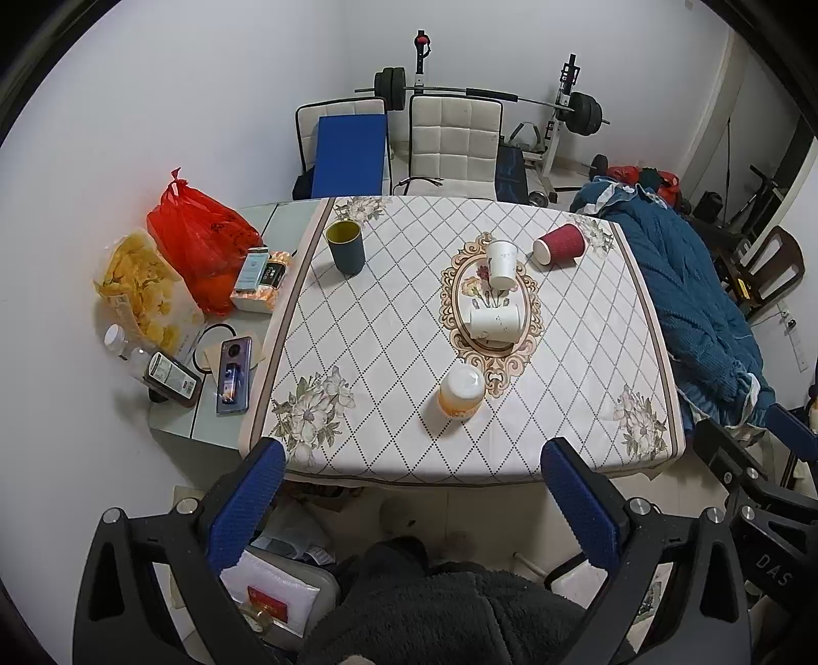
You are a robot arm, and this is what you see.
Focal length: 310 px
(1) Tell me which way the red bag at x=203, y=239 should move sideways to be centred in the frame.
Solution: Right
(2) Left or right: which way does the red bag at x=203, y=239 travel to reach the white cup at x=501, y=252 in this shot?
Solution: Right
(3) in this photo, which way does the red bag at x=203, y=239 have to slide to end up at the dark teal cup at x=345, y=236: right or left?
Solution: Right
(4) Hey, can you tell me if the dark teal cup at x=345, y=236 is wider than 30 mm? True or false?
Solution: True
